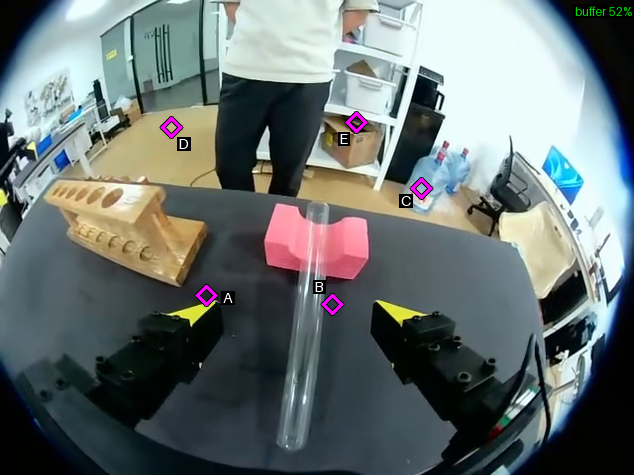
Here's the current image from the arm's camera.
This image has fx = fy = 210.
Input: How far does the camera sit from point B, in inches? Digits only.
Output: 6.5
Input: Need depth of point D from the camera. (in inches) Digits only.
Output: 81.6
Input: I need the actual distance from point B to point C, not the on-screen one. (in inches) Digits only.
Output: 55.1
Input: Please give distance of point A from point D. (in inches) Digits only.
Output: 112.7
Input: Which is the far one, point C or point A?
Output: point C
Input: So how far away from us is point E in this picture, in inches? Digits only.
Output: 50.8
